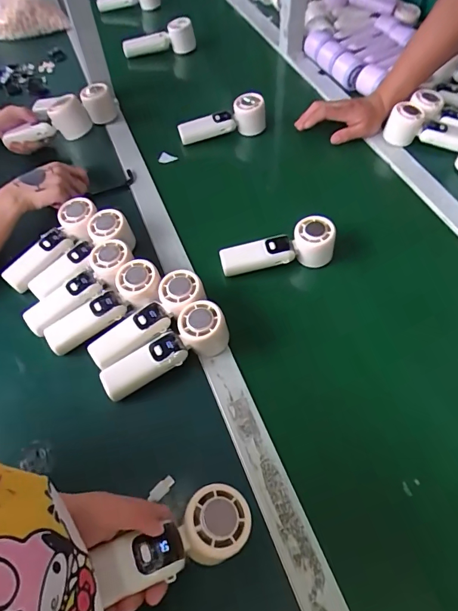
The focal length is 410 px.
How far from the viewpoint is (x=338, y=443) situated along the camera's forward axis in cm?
65.3

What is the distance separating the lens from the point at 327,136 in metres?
0.770

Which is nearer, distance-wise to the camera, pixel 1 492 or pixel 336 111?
pixel 1 492

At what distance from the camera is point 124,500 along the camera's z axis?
0.336m

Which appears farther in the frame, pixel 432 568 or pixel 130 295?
pixel 432 568

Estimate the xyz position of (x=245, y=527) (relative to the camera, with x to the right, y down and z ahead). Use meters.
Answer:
(0.014, 0.190, 0.350)

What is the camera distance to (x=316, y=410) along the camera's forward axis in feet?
2.107

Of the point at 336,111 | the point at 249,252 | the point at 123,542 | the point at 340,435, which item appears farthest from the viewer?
the point at 336,111

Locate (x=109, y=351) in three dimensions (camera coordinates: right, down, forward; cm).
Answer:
(-15.3, 5.8, 52.2)

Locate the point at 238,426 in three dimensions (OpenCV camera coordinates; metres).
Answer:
(0.011, 0.142, 0.480)

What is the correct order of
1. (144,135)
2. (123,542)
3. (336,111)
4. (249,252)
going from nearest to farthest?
(123,542) < (249,252) < (336,111) < (144,135)

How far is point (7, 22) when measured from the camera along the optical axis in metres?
1.028

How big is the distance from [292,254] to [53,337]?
0.342 meters

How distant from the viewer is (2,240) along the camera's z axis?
60.7 cm

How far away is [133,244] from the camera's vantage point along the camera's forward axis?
617mm

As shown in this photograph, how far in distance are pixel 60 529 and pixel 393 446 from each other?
0.545 metres

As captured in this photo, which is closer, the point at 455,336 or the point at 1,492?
the point at 1,492

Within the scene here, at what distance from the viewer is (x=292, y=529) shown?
1.376 feet

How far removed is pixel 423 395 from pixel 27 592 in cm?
58.2

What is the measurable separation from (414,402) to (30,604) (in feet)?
1.890

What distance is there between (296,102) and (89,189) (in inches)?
22.55

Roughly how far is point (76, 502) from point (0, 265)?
0.397 meters

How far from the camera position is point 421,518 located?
63.3 cm
